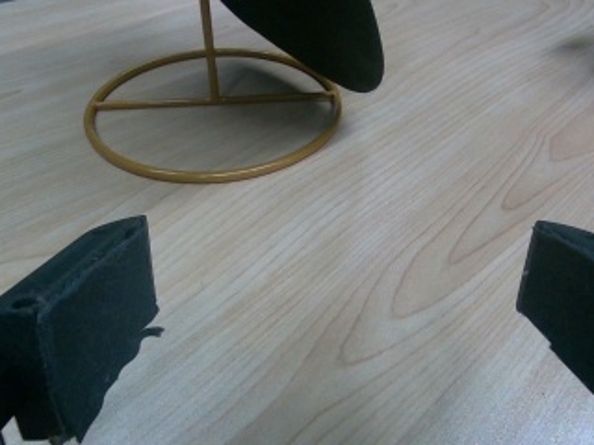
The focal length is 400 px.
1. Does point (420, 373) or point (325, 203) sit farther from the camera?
Point (325, 203).
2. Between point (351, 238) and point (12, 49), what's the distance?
322mm.
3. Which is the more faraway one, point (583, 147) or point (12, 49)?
Point (12, 49).
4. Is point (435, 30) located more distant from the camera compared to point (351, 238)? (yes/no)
Yes.
